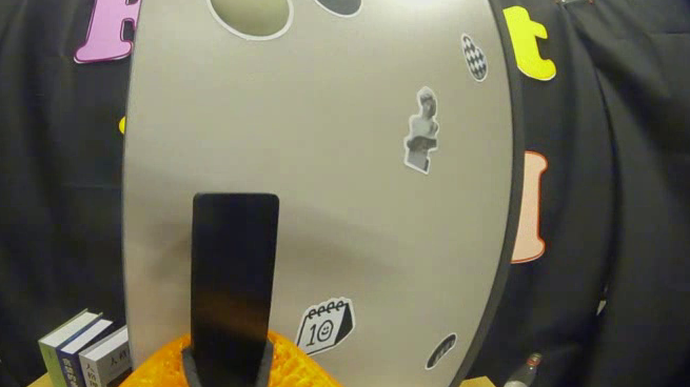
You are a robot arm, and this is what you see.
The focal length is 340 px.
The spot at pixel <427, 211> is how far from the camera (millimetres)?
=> It's about 241 millimetres away.
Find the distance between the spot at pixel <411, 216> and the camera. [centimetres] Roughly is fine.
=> The depth is 23 centimetres.
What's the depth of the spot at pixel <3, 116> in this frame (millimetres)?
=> I'd say 563 millimetres.
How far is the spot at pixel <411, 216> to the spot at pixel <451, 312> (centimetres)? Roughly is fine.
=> Estimated: 14 centimetres.
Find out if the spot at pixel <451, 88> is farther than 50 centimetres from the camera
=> No
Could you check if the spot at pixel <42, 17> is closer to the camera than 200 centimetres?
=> Yes
